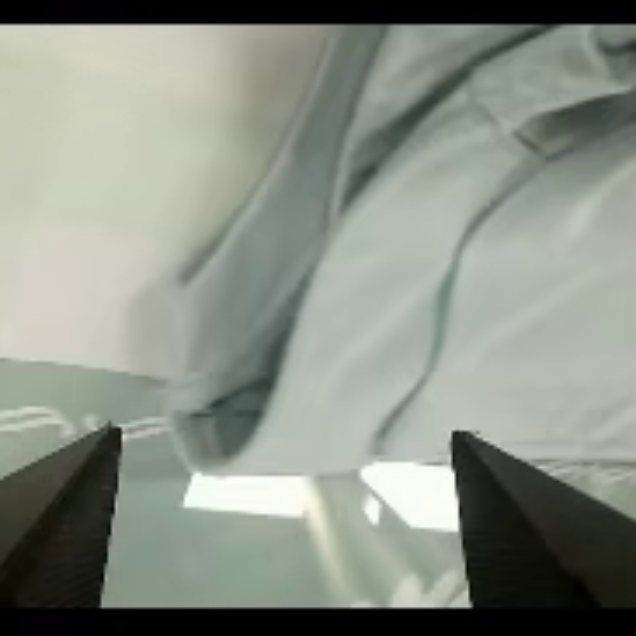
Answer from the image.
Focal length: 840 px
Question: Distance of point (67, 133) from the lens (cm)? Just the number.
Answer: 20.4

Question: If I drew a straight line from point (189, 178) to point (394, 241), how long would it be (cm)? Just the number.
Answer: 6.7

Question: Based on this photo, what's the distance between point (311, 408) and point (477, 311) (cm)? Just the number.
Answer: 6.5

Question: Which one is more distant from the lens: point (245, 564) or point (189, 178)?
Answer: point (245, 564)

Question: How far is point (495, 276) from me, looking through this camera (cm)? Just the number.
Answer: 27.8

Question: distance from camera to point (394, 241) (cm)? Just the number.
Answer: 25.4

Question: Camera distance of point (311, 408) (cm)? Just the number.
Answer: 27.6

